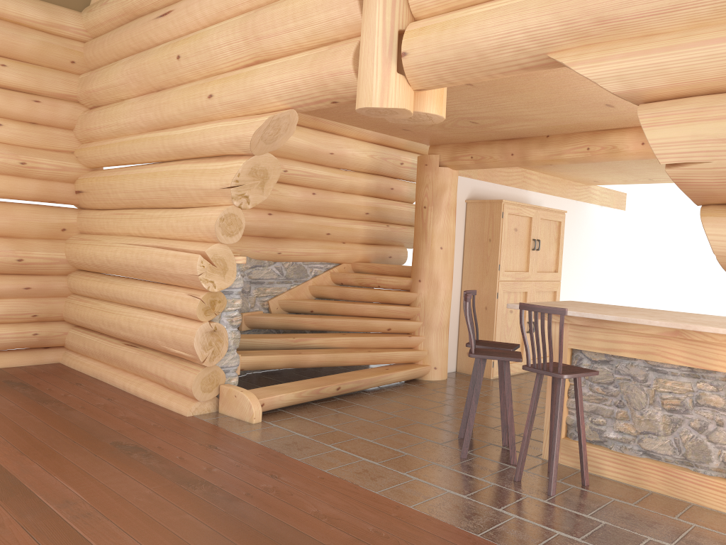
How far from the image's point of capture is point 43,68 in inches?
297

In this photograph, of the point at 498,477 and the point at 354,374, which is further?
the point at 354,374

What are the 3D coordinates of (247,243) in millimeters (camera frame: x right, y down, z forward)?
(-1417, -351, 7687)

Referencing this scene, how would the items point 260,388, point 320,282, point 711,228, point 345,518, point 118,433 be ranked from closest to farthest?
point 711,228 → point 345,518 → point 118,433 → point 260,388 → point 320,282

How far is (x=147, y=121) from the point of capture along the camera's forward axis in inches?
259

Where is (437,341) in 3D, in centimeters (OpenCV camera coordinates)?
(97, 90, 818)

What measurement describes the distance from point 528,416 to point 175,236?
385 cm

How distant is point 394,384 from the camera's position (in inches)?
305

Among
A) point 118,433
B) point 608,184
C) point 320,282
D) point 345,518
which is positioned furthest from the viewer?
point 608,184

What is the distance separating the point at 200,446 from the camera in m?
5.04

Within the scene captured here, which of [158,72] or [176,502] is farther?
[158,72]

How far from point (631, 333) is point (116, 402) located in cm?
478

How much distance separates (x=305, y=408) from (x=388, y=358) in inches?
64.5

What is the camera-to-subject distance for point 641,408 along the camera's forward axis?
4.70 meters

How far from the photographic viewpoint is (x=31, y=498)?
3.88 meters

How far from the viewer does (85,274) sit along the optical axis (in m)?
7.75

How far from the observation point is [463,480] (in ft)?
15.1

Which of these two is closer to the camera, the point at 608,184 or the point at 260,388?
the point at 260,388

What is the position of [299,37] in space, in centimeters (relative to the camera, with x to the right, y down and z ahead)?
(-50, -185, 494)

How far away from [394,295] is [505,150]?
2.31 metres

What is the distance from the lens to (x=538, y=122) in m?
6.43

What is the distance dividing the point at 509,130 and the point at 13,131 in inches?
226

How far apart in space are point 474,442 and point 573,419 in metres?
0.90
